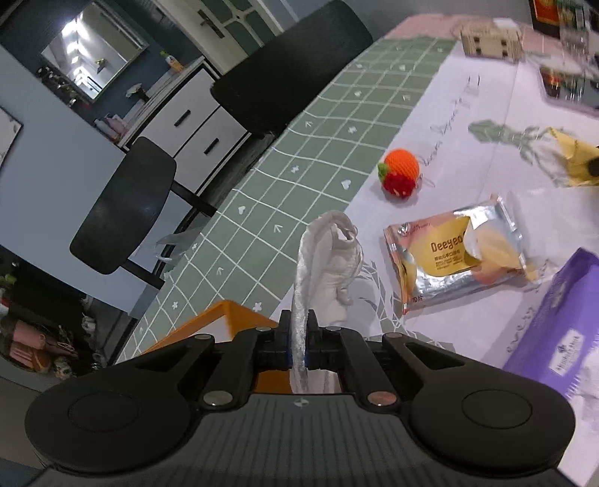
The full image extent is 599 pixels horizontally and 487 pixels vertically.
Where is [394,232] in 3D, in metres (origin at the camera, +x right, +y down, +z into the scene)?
(0.088, -0.017, 0.256)

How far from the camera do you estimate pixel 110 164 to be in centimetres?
126.9

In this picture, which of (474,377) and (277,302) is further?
(277,302)

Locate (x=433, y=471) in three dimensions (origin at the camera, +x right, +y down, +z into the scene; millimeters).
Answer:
(24, 41, 35)

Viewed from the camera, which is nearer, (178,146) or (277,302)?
(277,302)

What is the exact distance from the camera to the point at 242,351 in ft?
0.27

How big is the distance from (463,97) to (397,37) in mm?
310

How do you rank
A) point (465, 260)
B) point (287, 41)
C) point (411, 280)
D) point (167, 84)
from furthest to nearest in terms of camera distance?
point (167, 84) > point (287, 41) > point (411, 280) > point (465, 260)

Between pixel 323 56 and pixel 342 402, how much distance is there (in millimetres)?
635

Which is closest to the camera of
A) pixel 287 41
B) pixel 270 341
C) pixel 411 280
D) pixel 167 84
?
pixel 270 341

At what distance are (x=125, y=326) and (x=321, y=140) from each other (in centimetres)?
211.4

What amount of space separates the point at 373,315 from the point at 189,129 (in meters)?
1.74

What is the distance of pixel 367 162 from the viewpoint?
34.0cm

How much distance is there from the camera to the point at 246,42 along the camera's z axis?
1239 millimetres

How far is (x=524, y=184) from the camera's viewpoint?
21.8cm

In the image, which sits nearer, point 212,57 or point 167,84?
point 212,57

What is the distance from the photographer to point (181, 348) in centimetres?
8.4

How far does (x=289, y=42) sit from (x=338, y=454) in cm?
65.7

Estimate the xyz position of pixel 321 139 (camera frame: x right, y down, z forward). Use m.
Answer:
(0.031, -0.169, 0.407)

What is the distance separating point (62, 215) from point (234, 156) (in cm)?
123.8

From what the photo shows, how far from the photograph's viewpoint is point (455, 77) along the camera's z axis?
0.33 metres

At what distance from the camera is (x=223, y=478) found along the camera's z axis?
1.41 inches

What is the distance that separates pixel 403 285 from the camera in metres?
0.23
